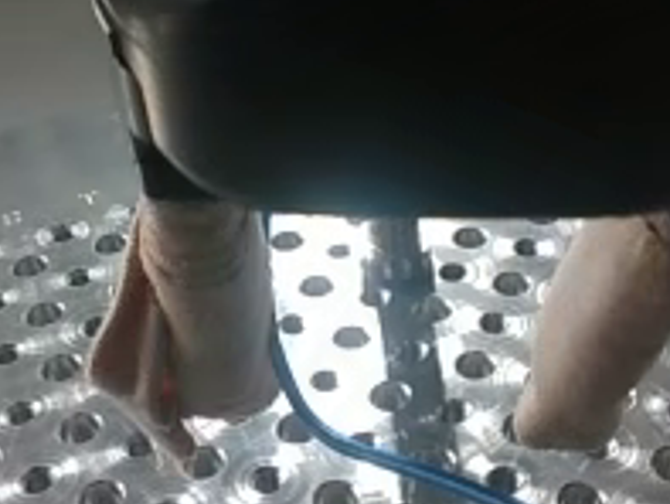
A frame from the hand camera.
Q1. ok so the post @ column 403, row 325 and the spot at column 467, row 464, which one is further away from the camera in this shot
A1. In this photo, of the post @ column 403, row 325 and the spot at column 467, row 464, the more distant one is the post @ column 403, row 325.

Q2. Along the viewing direction, how far away is the spot at column 22, row 389 in millimetres?
A2. The camera's distance to the spot at column 22, row 389 comes out to 219 millimeters.

Q3. Range to the spot at column 73, row 437 in millimetres?
A3. Measured from the camera, the spot at column 73, row 437 is 207 millimeters away.

Q4. how much further back is the spot at column 423, row 294 compared to the spot at column 314, row 441
I need it in millimetres.
A4. Taking the spot at column 314, row 441 as the reference, the spot at column 423, row 294 is farther away by 34 millimeters.

Q5. From this vantage point, how far off is the spot at column 304, row 352 in millimetres?
A5. The spot at column 304, row 352 is at a depth of 222 millimeters.

Q6. From where this photo was taken, how far away is the spot at column 392, row 267 in millimetres?
A6. Seen from the camera, the spot at column 392, row 267 lies at a depth of 239 millimeters.

Q7. How far from the spot at column 423, row 294 is the post @ column 403, row 325 in millimetres?
A7. The post @ column 403, row 325 and the spot at column 423, row 294 are 11 millimeters apart.

